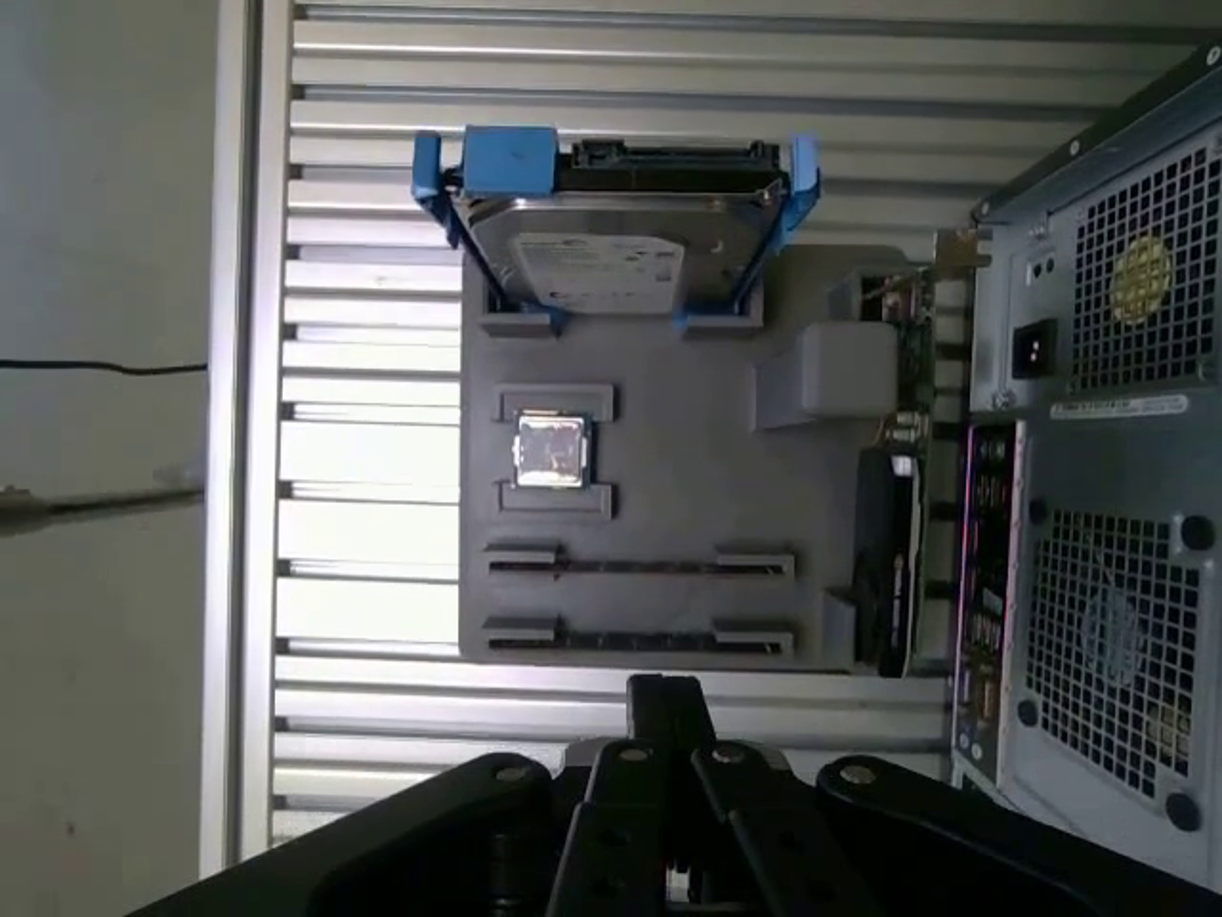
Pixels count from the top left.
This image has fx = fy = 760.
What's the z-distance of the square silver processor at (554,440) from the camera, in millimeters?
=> That's 355 mm.
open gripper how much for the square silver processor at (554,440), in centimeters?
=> 3.5 cm
